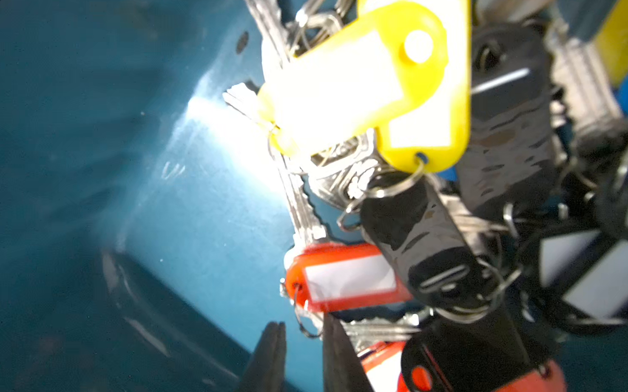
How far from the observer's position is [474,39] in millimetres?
63

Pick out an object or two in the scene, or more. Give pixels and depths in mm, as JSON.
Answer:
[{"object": "red tag", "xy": [345, 276], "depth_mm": 101}, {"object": "keys", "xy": [340, 180], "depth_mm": 89}, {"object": "storage box", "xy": [35, 97], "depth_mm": 51}]

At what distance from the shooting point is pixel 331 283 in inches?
4.05

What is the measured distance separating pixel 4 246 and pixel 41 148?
3.0 cm

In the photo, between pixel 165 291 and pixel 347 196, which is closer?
pixel 347 196

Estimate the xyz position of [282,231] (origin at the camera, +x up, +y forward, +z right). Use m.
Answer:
(-0.011, 0.103, -0.012)

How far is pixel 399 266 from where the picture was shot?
0.092 metres

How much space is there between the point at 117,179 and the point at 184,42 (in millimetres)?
49

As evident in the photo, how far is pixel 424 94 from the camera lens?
0.065 metres

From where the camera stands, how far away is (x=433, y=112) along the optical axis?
6.8cm

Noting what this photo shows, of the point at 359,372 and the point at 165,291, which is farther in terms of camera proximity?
the point at 165,291

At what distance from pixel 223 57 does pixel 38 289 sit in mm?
92

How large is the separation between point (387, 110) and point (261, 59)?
0.038 meters

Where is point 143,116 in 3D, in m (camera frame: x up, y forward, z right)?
(0.022, 0.081, -0.050)

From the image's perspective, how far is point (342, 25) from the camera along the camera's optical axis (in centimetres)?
6.9

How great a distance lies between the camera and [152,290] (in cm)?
12.6

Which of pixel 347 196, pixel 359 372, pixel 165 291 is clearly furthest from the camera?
pixel 165 291

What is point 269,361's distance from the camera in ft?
0.251
